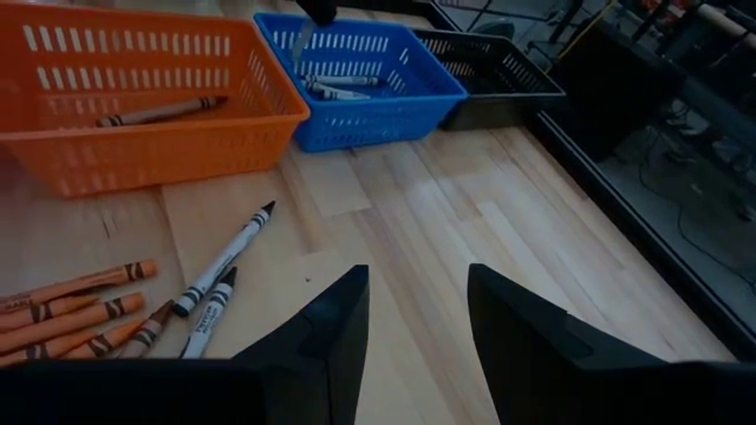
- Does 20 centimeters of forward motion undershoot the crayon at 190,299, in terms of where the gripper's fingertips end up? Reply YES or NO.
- NO
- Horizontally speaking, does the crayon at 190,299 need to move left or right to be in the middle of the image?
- Right
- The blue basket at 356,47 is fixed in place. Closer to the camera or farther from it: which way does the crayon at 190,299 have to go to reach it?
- Farther
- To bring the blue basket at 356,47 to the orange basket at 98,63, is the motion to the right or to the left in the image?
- Left
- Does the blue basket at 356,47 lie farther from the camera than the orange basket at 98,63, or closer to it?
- Farther
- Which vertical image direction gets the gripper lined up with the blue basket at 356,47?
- Up
